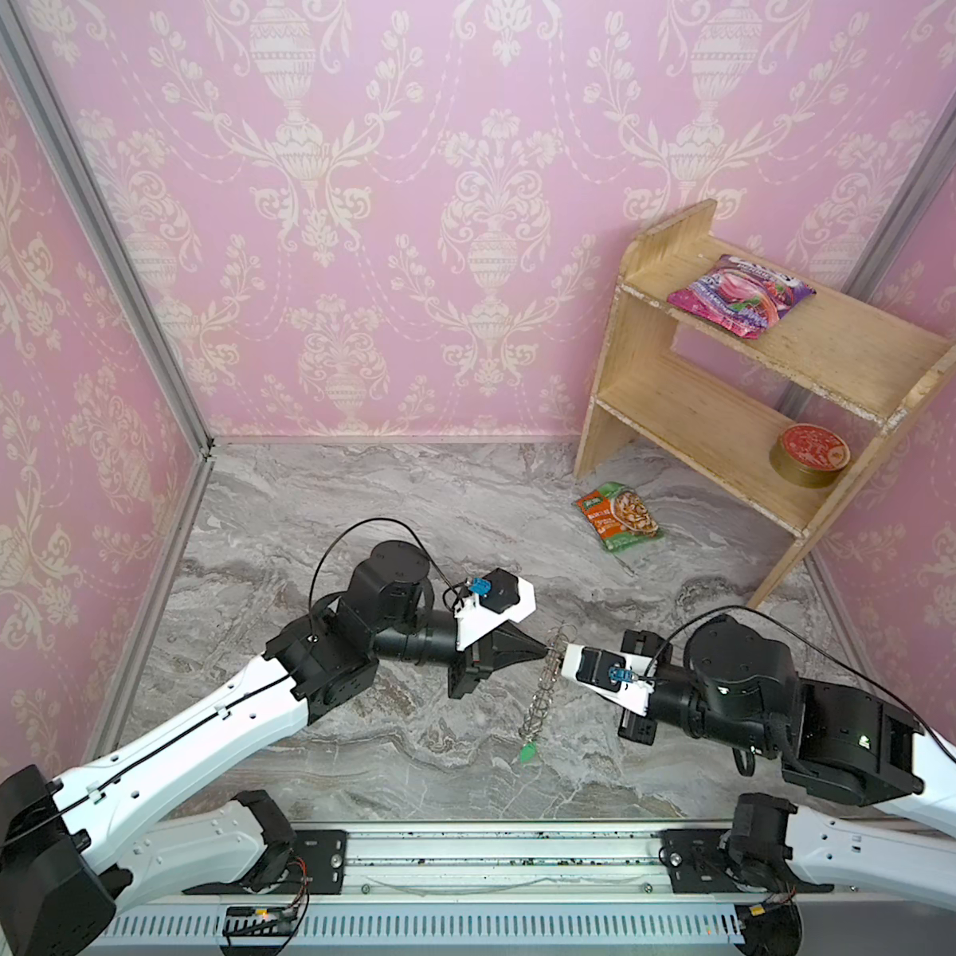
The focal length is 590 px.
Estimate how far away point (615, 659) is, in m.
0.50
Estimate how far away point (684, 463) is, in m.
0.92
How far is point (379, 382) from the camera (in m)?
1.17
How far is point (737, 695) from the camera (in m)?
0.46
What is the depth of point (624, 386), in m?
1.02
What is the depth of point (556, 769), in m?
0.82
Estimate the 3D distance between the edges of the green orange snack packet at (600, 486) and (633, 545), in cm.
13.5
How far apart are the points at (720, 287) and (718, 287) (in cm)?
0.4
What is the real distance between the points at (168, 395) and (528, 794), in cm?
94.5
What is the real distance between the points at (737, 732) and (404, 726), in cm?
49.8
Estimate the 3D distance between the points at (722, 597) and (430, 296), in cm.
71.5
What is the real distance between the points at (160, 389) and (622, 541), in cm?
90.7
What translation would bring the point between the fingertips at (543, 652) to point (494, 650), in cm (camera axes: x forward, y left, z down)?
-5.0, 5.7, -1.5
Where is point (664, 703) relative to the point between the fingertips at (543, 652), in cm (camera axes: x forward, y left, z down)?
-10.5, -9.4, 1.9
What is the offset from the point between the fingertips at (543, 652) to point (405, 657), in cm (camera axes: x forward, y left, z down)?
-5.5, 14.4, -0.9
